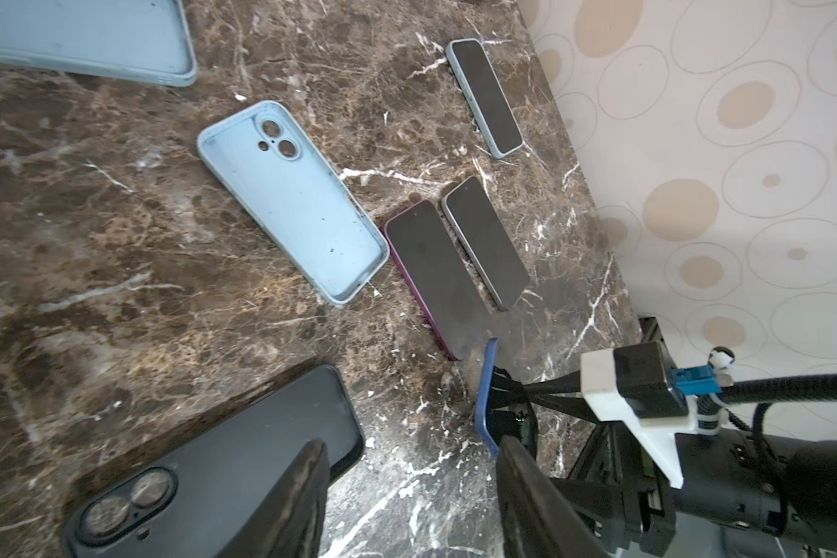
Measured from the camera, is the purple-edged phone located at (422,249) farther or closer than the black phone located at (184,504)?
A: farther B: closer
A: farther
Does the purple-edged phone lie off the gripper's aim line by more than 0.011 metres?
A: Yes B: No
A: Yes
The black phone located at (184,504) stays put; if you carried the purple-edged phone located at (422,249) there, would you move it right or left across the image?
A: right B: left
B: left
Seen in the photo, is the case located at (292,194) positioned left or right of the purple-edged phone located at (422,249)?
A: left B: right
A: left
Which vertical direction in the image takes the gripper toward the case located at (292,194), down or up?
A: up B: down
A: up
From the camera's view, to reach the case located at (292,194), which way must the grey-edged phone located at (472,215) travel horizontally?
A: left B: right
A: left
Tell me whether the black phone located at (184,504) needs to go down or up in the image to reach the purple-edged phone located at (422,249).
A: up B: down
A: up
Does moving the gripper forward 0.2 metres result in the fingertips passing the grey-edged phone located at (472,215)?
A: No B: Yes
A: No
